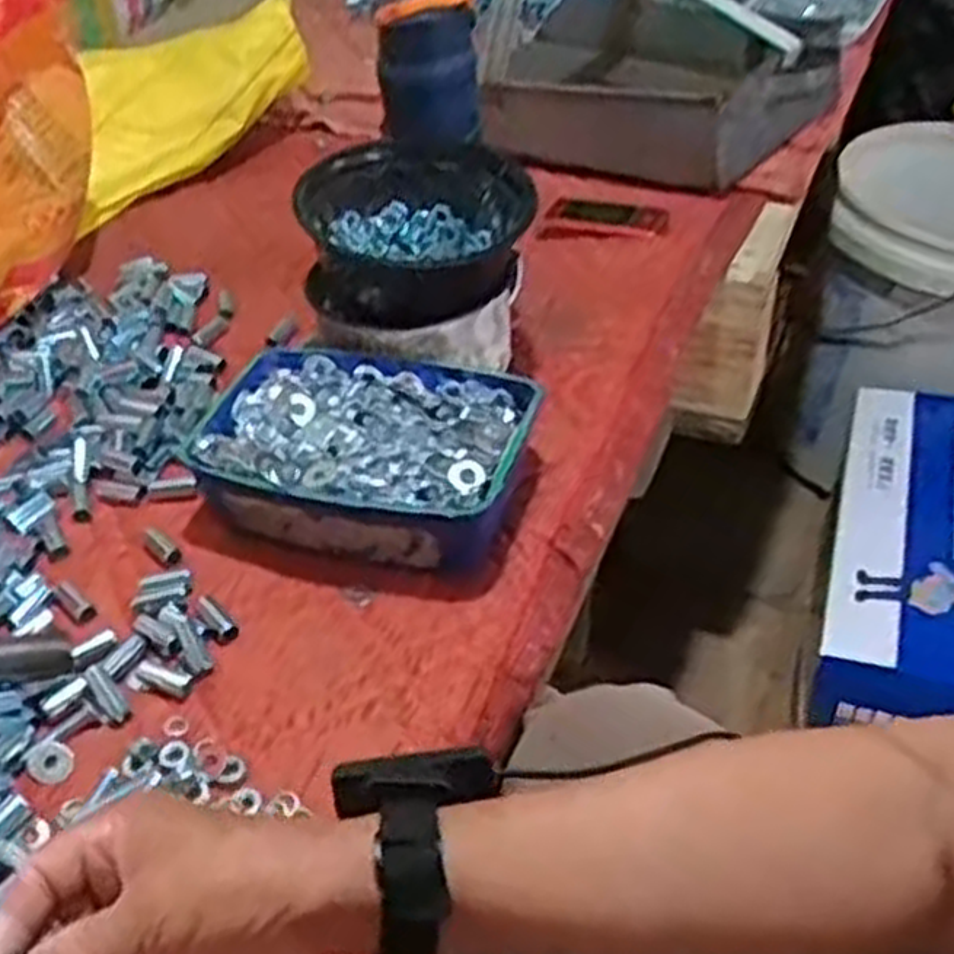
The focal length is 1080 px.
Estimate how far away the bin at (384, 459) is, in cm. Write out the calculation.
Edge pixels: (191, 436), (520, 485)
Actual span ≈ 21.7 cm
Span in the image = √((520 − 191)² + (485 − 436)²) = 333 px
Distance = focal length × actual span / span in the image = 1080 × 21.7 / 333 = 70.4 cm
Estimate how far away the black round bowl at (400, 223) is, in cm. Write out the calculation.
Edge pixels: (293, 210), (537, 210)
Actual span ≈ 17.4 cm
Span in the image = 537 − 293 = 244 px
Distance = focal length × actual span / span in the image = 1080 × 17.4 / 244 = 77.0 cm
